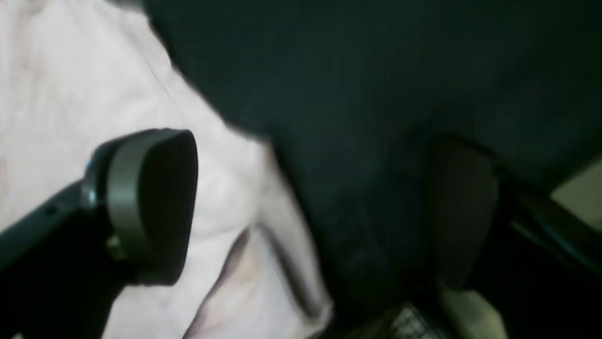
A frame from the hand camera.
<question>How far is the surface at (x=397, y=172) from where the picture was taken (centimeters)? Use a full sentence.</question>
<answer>Measured from the camera, the surface at (x=397, y=172) is 18.2 centimeters away.</answer>
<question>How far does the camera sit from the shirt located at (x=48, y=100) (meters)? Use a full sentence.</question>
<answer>The distance between the lens and the shirt located at (x=48, y=100) is 0.344 meters.</answer>
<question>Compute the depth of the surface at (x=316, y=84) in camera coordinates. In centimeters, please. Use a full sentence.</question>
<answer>Seen from the camera, the surface at (x=316, y=84) lies at a depth of 20.2 centimeters.</answer>
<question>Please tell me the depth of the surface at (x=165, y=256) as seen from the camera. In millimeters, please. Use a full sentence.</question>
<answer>In camera coordinates, the surface at (x=165, y=256) has a depth of 80 millimeters.</answer>
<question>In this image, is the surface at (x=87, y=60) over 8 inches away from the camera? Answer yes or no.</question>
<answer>Yes.</answer>
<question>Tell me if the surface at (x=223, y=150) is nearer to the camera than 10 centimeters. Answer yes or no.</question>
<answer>No.</answer>
